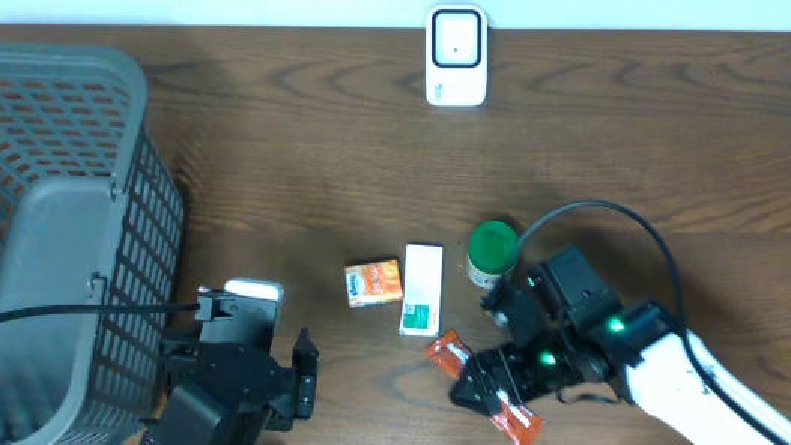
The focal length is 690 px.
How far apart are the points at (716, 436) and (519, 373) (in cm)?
24.6
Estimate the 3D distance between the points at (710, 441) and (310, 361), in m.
0.318
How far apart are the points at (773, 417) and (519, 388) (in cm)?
26.8
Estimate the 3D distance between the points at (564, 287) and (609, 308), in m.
0.048
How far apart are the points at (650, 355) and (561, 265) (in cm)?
12.5
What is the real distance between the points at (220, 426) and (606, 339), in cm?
32.2
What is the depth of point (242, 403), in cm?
42.3
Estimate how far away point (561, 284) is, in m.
0.637
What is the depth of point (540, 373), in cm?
70.3
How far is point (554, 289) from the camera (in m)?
0.658
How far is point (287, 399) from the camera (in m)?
0.560
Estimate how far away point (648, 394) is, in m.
0.554
